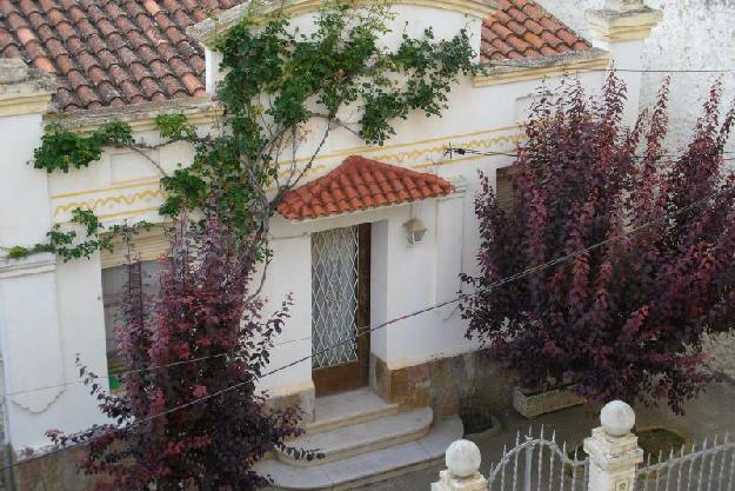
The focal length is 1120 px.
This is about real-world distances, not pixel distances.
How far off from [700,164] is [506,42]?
106 inches

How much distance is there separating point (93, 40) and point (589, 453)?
6041 mm

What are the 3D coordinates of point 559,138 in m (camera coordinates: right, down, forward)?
(1.88, -1.05, 10.97)

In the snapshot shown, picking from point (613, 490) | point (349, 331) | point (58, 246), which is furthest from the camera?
point (349, 331)

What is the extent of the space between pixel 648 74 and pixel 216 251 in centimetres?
717

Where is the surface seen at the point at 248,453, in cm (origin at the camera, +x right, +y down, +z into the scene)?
(-96, 168, 900)

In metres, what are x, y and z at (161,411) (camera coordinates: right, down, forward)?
(-1.55, 1.25, 8.40)

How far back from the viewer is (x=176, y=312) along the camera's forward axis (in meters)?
8.59

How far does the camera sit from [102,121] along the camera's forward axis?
970 cm

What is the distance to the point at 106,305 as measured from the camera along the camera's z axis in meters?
10.6

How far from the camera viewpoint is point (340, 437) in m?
11.7

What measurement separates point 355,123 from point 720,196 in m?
3.58

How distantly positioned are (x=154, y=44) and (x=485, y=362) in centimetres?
501

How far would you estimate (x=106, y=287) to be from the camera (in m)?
10.5

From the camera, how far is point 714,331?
430 inches

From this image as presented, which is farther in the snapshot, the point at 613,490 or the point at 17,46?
the point at 17,46

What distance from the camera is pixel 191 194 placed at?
33.7 ft

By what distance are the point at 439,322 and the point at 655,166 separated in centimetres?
292

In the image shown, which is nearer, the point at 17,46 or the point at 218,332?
the point at 218,332

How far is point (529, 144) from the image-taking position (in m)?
11.4

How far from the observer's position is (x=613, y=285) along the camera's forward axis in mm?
10438

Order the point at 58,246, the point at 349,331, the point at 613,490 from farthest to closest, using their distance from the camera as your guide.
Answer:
the point at 349,331 → the point at 58,246 → the point at 613,490

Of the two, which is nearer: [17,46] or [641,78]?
[17,46]
